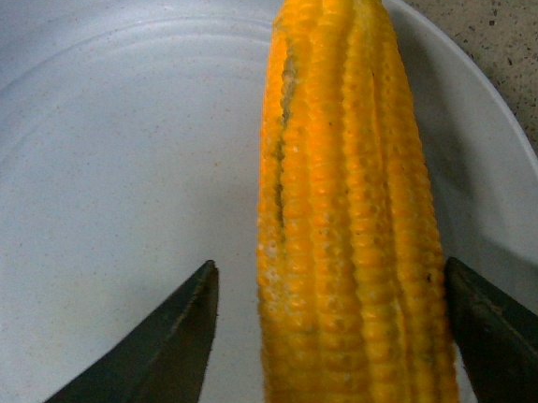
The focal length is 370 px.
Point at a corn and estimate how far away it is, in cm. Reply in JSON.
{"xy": [354, 323], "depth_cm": 7.8}
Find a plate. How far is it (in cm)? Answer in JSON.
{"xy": [134, 55], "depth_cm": 13.7}
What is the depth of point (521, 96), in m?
0.153
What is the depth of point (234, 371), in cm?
11.7
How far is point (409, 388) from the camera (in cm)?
7.8
